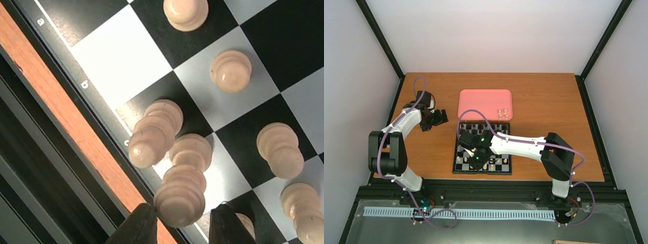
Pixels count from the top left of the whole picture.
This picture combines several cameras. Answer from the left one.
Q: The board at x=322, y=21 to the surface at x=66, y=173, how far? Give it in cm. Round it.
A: 16 cm
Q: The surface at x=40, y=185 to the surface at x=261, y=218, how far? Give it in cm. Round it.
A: 13 cm
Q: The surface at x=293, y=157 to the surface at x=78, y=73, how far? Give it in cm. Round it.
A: 9 cm
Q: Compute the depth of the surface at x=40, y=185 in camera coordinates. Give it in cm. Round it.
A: 19 cm
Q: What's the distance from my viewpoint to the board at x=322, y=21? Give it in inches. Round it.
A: 4 in
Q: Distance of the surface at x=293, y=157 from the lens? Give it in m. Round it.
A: 0.10 m
